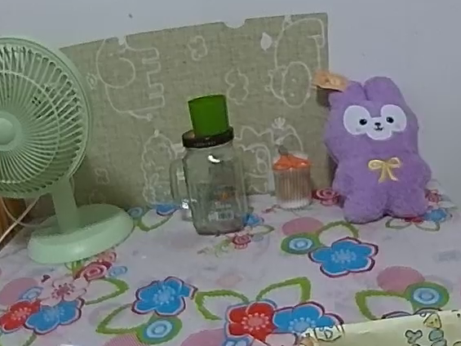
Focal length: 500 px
In the robot's view, is the purple plush bunny wider than 30 centimeters? Format: JSON
Answer:
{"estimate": false}
In the frame, is the green fan to the right or to the left of the purple plush bunny? Format: JSON
Answer:
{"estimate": "left"}
